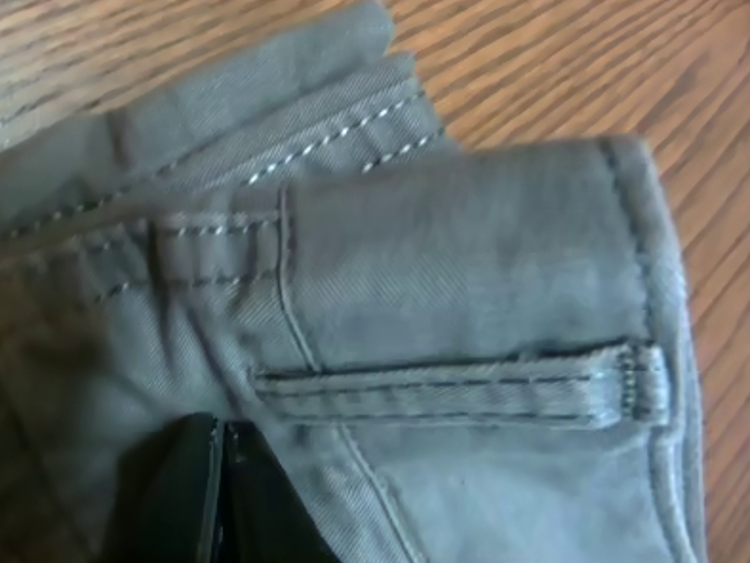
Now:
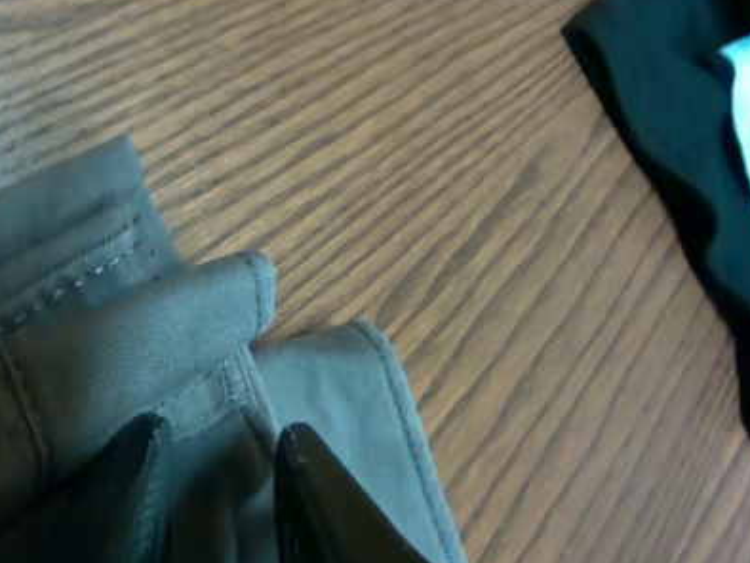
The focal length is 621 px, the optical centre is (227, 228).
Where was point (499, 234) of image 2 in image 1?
[654, 136]
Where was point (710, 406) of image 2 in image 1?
out of view
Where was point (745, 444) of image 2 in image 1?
out of view
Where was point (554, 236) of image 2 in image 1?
[704, 144]
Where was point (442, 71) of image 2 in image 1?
out of view
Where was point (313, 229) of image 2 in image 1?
[491, 111]
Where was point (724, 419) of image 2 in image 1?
out of view
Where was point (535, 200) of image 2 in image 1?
[689, 107]
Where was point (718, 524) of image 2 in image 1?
out of view
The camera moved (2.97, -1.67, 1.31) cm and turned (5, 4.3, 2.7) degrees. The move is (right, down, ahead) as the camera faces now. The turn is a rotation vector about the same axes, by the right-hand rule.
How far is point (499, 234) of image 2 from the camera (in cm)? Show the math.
In image 1: (654, 136)
Lens distortion: small
Without the rotation = (654, 136) rotated by (-5, -4.3, -2.7) degrees = (582, 176)
Parallax in x = 582 - 499 = 83 px
Pixels from centre = 582 - 227 = 355 px
Depth = (focal length * move right - pixels from centre * move ahead) / parallax = (621 * 2.97 - 355 * 1.31) / 83 = (1844.37 - 465.05) / 83 = 1379.32 / 83 = 16.6 cm
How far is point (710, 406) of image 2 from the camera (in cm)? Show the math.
In image 1: out of view, so can't triangulate
Depth ~ 19.7 cm
